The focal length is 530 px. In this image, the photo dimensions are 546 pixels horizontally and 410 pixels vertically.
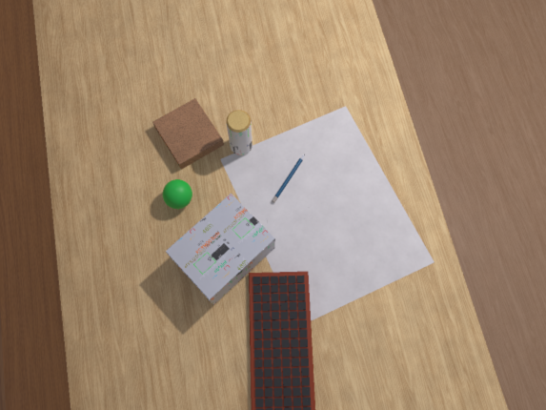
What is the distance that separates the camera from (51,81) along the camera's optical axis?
1297 millimetres

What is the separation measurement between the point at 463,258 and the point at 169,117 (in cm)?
124.3

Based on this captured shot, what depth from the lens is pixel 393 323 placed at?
1.132m

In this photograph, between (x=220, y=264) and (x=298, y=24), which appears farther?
(x=298, y=24)

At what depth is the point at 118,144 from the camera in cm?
124.9

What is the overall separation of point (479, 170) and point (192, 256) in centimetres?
138.9

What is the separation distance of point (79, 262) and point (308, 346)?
0.533 metres

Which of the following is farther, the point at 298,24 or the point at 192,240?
the point at 298,24

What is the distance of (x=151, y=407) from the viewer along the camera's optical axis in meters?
1.075

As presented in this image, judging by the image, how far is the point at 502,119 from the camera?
2.114 metres

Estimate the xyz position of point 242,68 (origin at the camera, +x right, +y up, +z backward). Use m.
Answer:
(-0.076, 0.342, -1.315)

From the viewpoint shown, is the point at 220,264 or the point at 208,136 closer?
the point at 220,264

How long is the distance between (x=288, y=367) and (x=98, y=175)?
611 mm

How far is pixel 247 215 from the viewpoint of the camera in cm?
110.3

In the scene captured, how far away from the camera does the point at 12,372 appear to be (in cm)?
85.6

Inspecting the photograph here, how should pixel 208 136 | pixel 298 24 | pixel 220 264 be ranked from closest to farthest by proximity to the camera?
pixel 220 264
pixel 208 136
pixel 298 24

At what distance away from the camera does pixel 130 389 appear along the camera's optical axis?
1.085 m

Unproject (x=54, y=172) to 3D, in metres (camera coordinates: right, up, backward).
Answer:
(-0.512, 0.077, -1.226)

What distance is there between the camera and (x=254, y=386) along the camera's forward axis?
42.39 inches

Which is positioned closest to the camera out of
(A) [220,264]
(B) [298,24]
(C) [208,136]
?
(A) [220,264]

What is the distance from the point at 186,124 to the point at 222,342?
1.650ft

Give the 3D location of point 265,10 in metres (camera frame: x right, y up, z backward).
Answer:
(-0.020, 0.504, -1.366)

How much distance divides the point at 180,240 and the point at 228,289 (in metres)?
0.147
